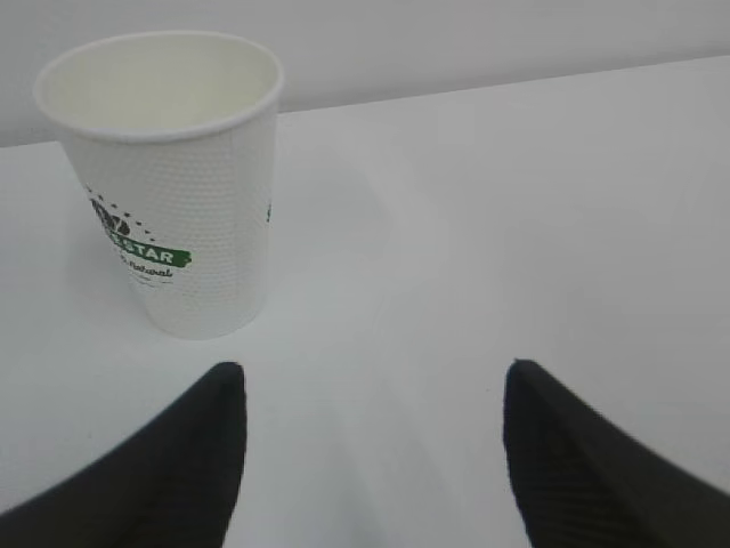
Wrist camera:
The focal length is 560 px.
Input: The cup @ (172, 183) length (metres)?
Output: It measures roughly 0.115 metres.
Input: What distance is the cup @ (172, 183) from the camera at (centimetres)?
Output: Somewhere near 19.3 centimetres.
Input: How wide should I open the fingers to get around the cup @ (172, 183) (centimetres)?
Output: It measures about 7.6 centimetres.
